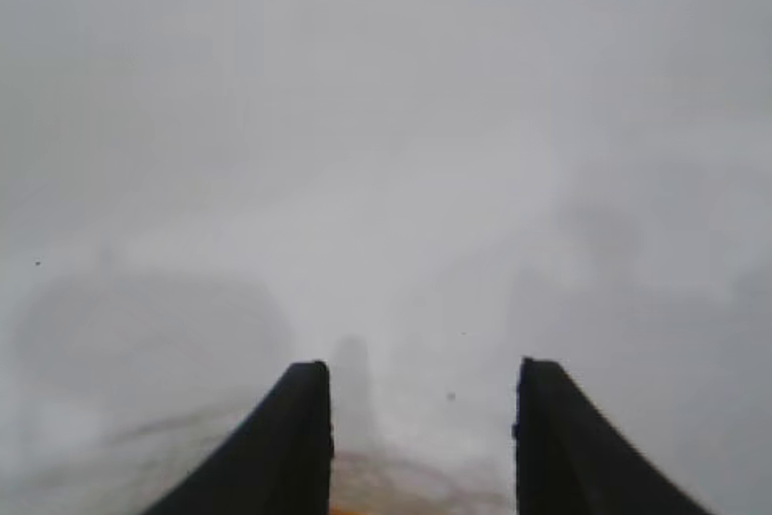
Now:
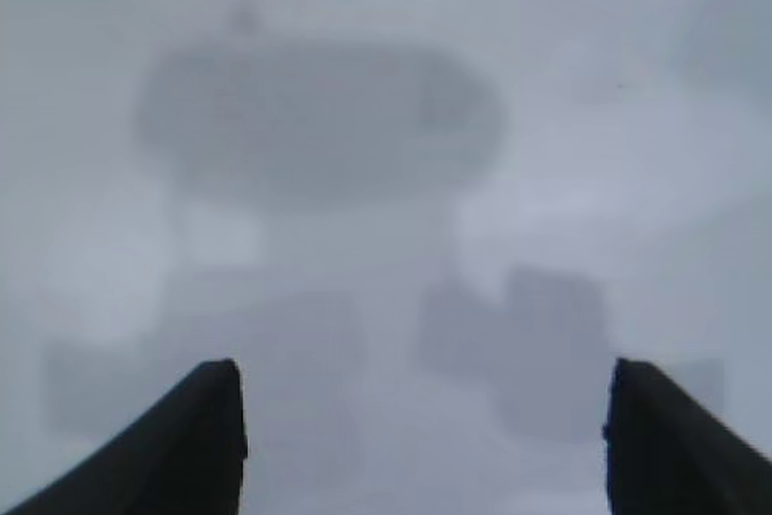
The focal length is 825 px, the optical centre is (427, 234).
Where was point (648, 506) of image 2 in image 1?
on the gripper
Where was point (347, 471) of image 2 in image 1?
out of view
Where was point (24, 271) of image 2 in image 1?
out of view
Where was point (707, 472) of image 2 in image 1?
on the gripper
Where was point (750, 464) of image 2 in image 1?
on the gripper
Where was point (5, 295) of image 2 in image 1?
out of view
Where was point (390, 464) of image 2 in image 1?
out of view
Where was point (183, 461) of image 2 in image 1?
on the gripper
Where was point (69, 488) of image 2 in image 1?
on the gripper
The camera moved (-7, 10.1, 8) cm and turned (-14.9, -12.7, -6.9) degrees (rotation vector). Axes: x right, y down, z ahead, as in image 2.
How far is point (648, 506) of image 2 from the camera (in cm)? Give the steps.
Same point in image 1: it moves with the camera, so can't triangulate
Depth by eye: about 10.5 cm
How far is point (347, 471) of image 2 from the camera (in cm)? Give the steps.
Same point in image 1: out of view, so can't triangulate
Depth by eye: about 14.0 cm
